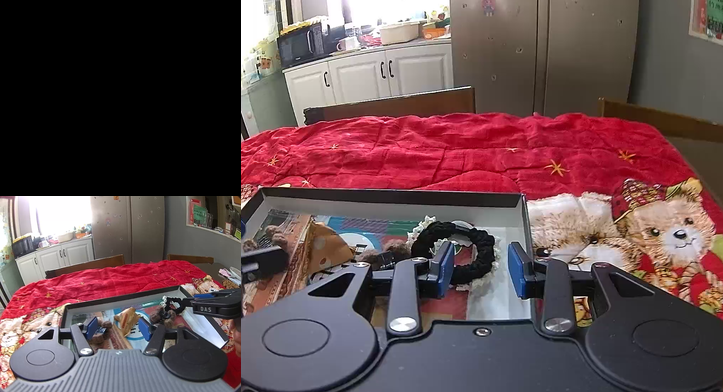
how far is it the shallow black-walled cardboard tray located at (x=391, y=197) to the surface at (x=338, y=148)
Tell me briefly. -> My estimate is 207 mm.
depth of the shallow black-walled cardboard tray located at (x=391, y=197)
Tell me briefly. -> I'd say 242 mm.
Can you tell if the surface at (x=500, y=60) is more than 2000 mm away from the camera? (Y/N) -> N.
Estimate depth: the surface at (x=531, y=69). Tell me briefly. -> About 1124 mm.
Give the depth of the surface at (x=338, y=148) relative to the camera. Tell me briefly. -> 372 mm from the camera.
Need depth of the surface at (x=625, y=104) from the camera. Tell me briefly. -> Maybe 504 mm.
